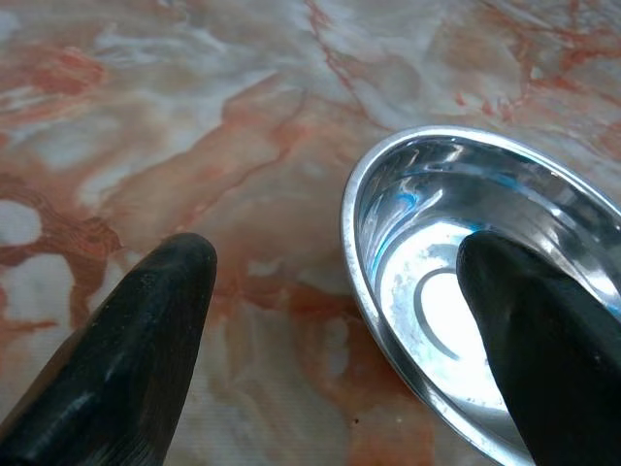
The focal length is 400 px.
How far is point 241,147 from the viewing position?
211 mm

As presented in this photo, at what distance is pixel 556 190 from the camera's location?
181mm

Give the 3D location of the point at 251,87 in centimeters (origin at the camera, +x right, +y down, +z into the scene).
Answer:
(-4.0, -9.0, 24.4)

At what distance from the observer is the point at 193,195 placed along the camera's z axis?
0.184 m

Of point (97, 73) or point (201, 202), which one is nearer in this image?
point (201, 202)

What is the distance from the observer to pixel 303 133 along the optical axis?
0.230 metres

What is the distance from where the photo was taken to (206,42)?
26.1cm

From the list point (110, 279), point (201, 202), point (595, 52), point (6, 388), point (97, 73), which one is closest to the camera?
point (6, 388)

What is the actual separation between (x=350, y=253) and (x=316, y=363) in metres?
0.050

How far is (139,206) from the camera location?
0.174 metres

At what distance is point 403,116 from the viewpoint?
10.51 inches

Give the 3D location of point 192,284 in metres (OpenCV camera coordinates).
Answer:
(-0.025, 0.011, 0.080)

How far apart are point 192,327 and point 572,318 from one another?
0.070 meters

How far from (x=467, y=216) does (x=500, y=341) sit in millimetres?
123

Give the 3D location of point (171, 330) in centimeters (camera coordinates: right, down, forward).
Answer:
(-2.5, 1.7, 6.8)

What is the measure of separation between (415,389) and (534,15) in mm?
542

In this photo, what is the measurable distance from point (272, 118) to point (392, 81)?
113mm

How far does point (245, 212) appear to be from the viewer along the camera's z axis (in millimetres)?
185

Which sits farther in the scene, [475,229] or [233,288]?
[475,229]

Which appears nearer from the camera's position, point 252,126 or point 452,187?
point 452,187

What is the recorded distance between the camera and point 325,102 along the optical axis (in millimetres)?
254

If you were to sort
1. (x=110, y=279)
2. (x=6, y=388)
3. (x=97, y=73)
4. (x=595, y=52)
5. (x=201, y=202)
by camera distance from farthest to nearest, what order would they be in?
(x=595, y=52), (x=97, y=73), (x=201, y=202), (x=110, y=279), (x=6, y=388)

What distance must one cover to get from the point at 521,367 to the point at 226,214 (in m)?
0.139
